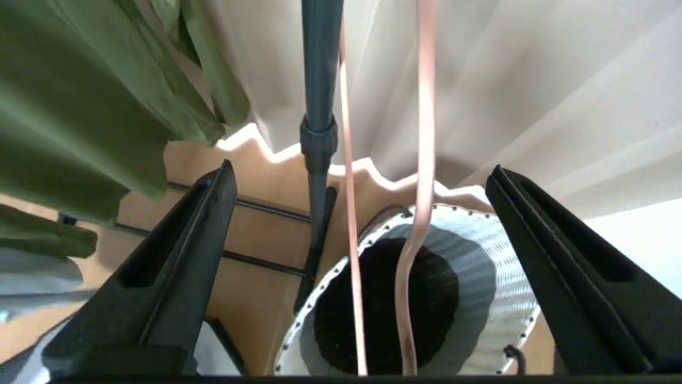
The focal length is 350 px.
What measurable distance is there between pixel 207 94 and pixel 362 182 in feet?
1.91

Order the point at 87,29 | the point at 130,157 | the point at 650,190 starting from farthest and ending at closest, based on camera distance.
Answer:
the point at 650,190 → the point at 130,157 → the point at 87,29

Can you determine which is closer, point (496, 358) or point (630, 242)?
point (496, 358)

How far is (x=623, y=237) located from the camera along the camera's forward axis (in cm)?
89.4

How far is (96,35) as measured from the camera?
0.39 metres

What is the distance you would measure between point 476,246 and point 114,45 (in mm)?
774

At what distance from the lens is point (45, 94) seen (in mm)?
402

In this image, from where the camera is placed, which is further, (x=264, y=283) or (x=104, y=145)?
(x=264, y=283)

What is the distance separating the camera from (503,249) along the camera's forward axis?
2.463ft

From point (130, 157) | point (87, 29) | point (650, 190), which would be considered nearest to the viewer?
point (87, 29)

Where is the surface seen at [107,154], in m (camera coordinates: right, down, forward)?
(-0.340, -0.057, 0.508)

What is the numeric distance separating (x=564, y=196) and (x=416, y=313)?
55.9 cm

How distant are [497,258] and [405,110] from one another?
1.314 ft

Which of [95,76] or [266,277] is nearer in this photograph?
[95,76]

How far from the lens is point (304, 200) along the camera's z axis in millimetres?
1045

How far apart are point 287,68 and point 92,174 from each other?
1.382ft

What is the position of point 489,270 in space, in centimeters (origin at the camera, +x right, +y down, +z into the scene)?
(35.4, 18.2, 80.9)

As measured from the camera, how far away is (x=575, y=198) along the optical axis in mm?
1007

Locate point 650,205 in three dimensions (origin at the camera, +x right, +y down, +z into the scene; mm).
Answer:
(746, 30, 820)

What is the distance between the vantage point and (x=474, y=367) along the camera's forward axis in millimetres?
695

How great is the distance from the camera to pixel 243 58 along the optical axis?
74.5cm

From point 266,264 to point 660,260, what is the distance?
967 mm

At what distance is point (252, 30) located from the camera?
0.65m
